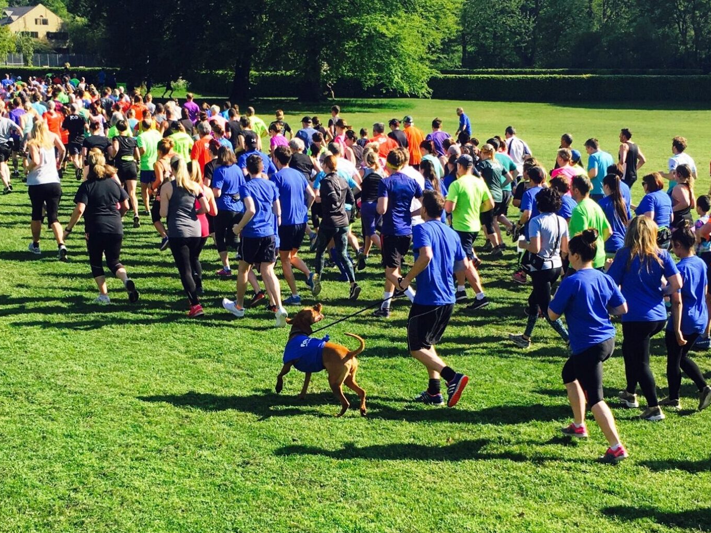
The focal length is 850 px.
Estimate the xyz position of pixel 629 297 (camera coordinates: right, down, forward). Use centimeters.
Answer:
(220, 25, 696)

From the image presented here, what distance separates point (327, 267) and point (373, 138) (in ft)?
10.9

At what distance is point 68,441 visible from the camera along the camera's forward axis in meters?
6.52

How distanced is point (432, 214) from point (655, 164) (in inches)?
799

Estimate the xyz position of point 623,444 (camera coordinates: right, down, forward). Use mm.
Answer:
(2120, 1412, 6866)

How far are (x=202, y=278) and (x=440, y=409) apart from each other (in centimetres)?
548

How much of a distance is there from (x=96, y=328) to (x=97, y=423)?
2.79 m

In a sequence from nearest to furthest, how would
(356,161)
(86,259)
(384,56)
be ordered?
(86,259), (356,161), (384,56)

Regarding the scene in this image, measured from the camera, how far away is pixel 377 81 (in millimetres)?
50899

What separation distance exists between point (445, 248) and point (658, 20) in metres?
72.7

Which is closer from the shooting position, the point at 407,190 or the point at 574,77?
the point at 407,190

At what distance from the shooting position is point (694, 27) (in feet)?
238

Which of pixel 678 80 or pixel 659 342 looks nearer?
pixel 659 342

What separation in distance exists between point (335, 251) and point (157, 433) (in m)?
4.97

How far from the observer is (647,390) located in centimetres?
720

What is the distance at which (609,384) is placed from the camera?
27.2ft

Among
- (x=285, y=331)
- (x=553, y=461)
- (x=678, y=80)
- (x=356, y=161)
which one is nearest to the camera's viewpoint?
(x=553, y=461)

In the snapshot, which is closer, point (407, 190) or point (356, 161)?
point (407, 190)

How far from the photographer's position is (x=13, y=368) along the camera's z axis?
808 cm

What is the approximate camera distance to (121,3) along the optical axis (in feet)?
152

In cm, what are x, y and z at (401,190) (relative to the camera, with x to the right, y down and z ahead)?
(53, -90, 1004)

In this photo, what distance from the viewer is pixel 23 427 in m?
6.74

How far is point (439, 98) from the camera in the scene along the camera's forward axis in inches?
2396
